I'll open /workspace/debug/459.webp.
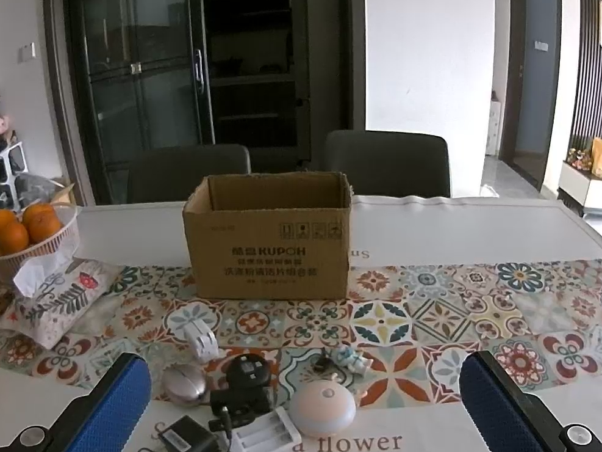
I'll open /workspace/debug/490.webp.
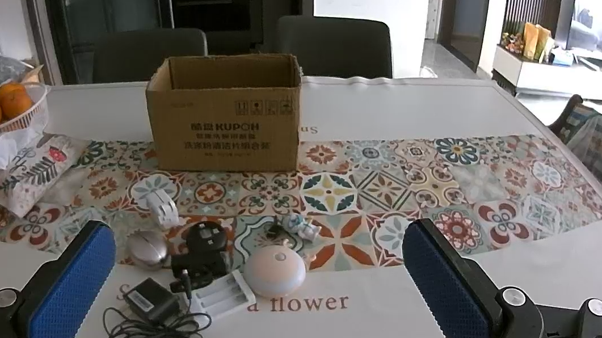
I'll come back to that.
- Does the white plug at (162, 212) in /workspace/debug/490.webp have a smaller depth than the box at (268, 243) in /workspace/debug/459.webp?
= Yes.
